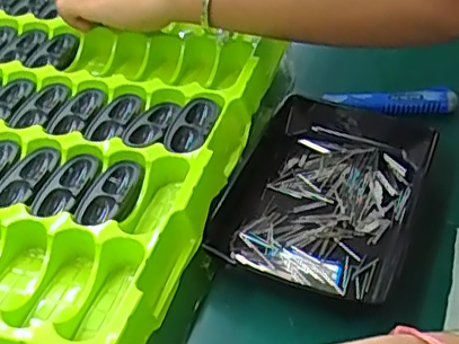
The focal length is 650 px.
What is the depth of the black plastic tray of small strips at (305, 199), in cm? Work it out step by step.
Edge pixels: (222, 192), (407, 249)
Actual size ≈ 13.8 cm
Size in pixels = √((407 - 222)² + (249 - 192)²) = 194 px
Distance from the camera = focal length · actual size / size in pixels = 650 · 13.8 / 194 = 46.2 cm
